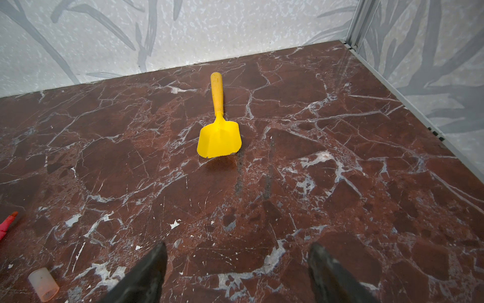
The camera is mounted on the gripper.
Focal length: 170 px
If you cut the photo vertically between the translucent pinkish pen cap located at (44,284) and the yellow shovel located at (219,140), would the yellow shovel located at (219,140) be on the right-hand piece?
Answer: yes
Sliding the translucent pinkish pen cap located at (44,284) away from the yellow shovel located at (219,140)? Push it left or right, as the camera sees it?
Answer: left
